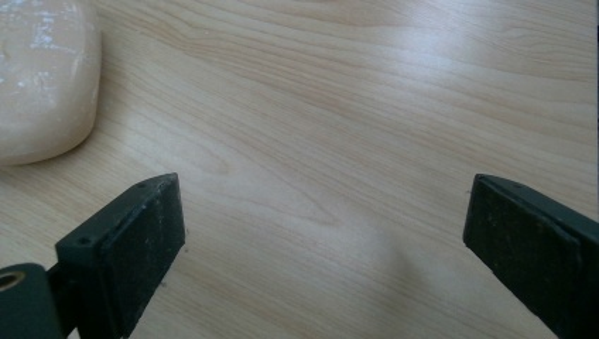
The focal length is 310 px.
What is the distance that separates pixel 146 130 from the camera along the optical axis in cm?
13.4

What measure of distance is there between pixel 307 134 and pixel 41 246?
0.110 metres

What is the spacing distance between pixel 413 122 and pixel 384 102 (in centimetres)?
1.7

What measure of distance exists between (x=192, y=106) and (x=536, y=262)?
13.5cm

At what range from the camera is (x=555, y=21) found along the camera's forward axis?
186 millimetres

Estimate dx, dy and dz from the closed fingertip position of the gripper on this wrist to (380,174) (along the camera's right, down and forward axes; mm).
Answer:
(26, -4, 20)

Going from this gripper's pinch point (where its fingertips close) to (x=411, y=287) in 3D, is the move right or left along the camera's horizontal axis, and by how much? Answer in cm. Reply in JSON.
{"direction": "right", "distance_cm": 3.3}

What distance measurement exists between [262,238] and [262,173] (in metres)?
0.027

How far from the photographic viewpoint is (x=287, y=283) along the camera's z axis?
0.110m

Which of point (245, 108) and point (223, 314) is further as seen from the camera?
point (245, 108)

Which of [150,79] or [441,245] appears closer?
[441,245]

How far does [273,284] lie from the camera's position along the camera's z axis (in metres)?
0.110

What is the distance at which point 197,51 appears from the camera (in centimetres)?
15.6

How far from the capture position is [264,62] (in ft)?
0.512

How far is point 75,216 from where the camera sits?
0.115 metres

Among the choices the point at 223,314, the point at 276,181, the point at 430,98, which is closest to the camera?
the point at 223,314

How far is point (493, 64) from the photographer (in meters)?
0.167

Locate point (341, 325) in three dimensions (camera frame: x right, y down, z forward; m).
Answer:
(0.015, 0.054, 0.106)

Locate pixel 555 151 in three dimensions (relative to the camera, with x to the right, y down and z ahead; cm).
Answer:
(12.1, -0.8, 14.4)

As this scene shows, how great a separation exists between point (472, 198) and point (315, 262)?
0.057 m

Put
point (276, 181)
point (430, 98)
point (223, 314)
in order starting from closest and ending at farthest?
1. point (223, 314)
2. point (276, 181)
3. point (430, 98)

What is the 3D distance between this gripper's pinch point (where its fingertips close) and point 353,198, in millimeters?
20

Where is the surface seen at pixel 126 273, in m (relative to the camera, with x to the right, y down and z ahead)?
(-0.036, 0.022, 0.063)

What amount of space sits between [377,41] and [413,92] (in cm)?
3.8

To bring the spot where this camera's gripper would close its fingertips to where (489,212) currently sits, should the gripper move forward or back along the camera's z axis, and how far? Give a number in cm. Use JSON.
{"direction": "back", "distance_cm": 3.1}

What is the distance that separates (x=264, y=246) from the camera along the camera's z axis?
11.6 cm

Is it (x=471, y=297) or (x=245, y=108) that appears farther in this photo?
(x=245, y=108)
